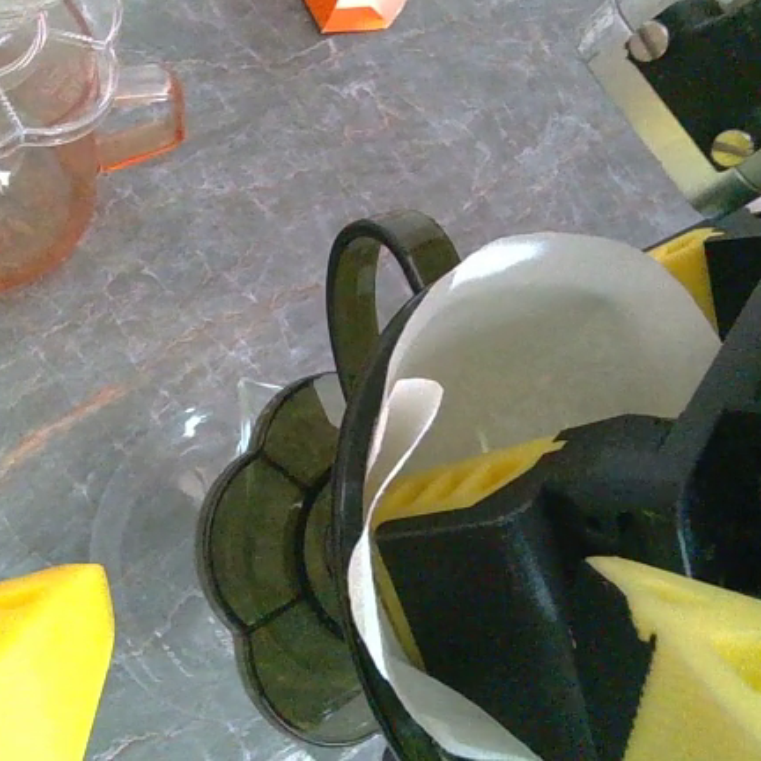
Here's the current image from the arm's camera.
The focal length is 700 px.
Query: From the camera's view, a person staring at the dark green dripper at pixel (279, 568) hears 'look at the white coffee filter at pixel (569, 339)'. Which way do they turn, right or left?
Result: right
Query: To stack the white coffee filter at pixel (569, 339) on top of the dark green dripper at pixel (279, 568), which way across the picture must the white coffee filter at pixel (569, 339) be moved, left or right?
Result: left
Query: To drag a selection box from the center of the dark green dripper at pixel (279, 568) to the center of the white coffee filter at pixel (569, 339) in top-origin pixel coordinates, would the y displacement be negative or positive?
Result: negative
